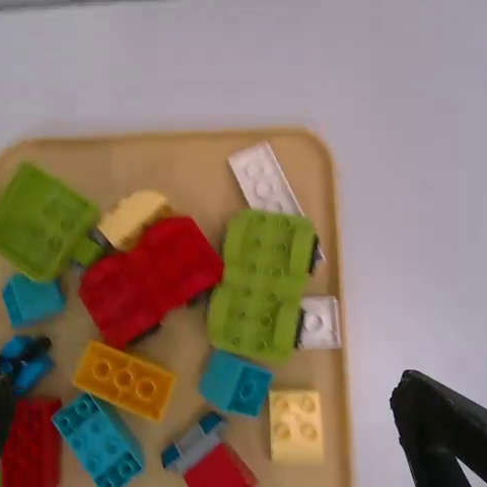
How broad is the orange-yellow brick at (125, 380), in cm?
3.4
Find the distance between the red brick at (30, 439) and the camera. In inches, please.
10.4
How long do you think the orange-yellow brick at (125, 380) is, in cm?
6.6
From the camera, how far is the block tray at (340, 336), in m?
0.266
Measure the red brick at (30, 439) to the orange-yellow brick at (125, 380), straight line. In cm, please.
7.5
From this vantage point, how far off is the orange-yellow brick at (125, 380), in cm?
26.3
